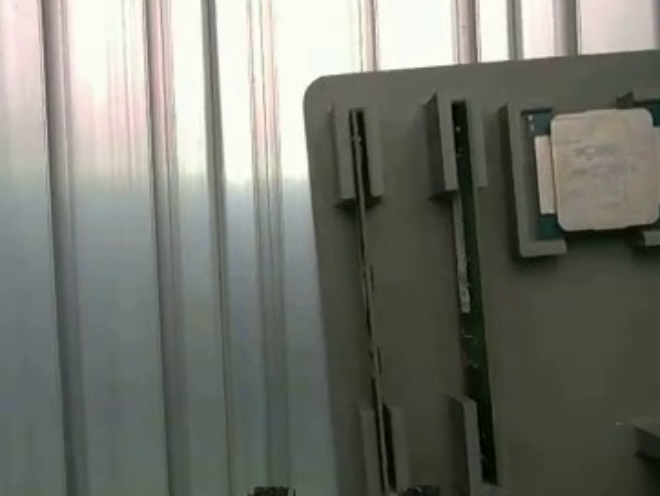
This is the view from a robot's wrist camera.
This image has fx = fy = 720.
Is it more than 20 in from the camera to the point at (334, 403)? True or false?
false
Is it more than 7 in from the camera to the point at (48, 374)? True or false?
true
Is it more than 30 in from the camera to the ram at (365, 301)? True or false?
false
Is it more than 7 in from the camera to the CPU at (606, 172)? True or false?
true
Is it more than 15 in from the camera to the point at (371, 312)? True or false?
false
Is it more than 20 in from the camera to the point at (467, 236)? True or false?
false
